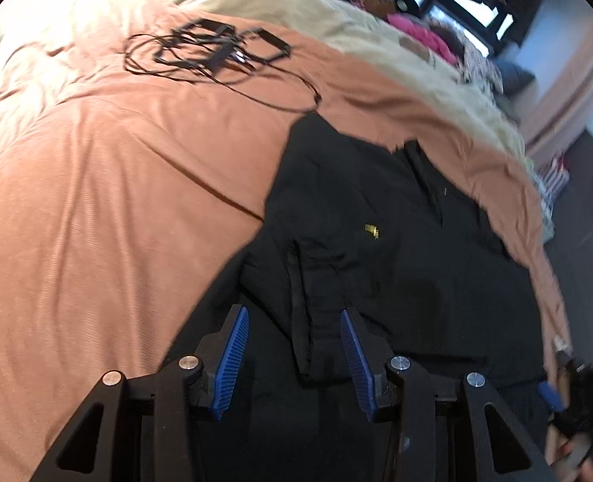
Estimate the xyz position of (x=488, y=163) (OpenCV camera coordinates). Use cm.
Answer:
(51.5, -20.9, 55.3)

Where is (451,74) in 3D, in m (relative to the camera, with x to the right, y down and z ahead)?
(0.861, -0.920, 1.060)

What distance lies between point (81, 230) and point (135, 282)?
0.07 meters

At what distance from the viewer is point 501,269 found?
365mm

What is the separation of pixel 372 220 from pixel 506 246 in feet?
1.19

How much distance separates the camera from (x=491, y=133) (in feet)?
2.25

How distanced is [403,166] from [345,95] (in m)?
0.22

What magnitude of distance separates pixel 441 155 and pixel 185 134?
1.760ft

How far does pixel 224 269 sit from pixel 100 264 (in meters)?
0.10

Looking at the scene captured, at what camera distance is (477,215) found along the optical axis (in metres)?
0.41

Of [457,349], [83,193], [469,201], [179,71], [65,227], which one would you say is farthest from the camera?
[469,201]

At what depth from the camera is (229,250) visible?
0.711 ft

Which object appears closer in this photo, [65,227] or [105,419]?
[105,419]

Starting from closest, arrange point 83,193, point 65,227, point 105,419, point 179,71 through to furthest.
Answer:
point 105,419
point 65,227
point 83,193
point 179,71

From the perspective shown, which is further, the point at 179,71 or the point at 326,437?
the point at 179,71

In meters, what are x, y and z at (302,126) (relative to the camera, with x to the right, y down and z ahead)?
(0.008, -0.135, 0.291)

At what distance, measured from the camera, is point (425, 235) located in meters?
0.32

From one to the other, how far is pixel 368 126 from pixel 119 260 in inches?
18.06

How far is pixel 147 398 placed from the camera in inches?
2.35

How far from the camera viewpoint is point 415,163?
14.93 inches

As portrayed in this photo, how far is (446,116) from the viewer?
547 millimetres

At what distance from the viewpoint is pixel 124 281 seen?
0.538 feet

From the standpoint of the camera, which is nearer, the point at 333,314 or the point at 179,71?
the point at 333,314
